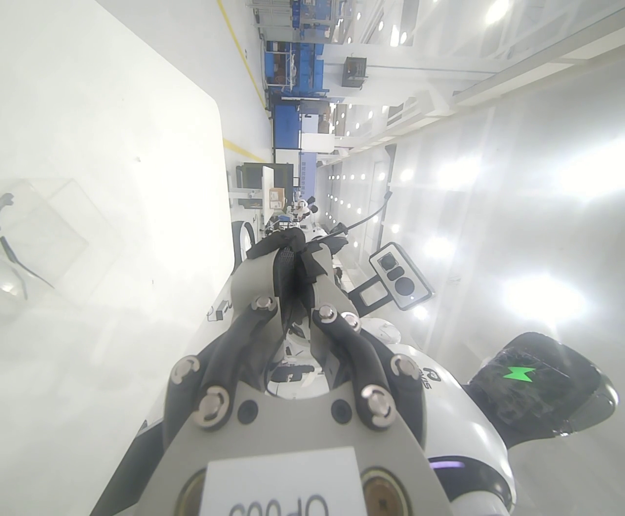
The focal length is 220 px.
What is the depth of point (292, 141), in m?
5.825
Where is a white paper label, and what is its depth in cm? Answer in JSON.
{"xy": [320, 483], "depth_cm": 4.8}
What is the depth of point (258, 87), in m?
4.316
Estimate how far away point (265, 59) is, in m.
4.608
